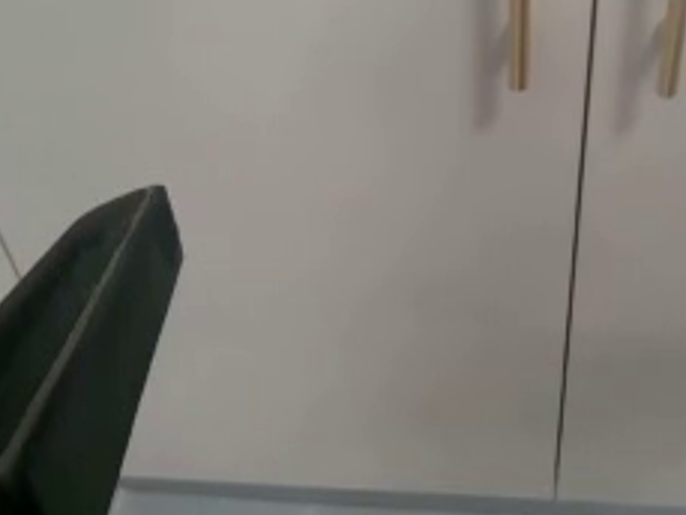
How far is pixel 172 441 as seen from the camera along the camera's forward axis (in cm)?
84.8

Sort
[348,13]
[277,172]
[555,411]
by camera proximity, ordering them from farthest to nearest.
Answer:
[555,411], [277,172], [348,13]

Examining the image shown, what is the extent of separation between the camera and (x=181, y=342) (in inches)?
29.28

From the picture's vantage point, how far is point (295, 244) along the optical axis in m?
0.655

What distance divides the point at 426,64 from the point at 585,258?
180mm

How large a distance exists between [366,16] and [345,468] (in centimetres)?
44.9

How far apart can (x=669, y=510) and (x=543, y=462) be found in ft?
0.644

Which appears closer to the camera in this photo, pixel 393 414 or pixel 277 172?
pixel 277 172

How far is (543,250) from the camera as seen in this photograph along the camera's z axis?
24.58 inches

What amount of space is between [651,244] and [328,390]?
28.5 centimetres

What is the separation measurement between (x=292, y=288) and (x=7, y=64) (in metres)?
0.230

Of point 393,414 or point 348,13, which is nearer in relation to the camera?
point 348,13

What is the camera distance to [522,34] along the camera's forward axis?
18.95 inches

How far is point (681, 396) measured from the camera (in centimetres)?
71.4

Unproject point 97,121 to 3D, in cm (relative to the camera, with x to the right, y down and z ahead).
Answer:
(-14.6, -8.2, 60.3)

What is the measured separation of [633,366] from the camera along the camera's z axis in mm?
696

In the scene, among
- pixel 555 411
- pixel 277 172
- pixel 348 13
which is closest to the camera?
pixel 348 13

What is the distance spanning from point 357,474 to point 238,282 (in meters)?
0.249

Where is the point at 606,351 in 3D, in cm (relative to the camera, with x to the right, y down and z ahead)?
(19.0, 6.8, 68.9)

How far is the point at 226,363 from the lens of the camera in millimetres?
758

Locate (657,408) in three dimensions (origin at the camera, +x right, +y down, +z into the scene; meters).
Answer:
(0.242, 0.116, 0.730)

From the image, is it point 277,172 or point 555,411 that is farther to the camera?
point 555,411

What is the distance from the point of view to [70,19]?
55.3 centimetres
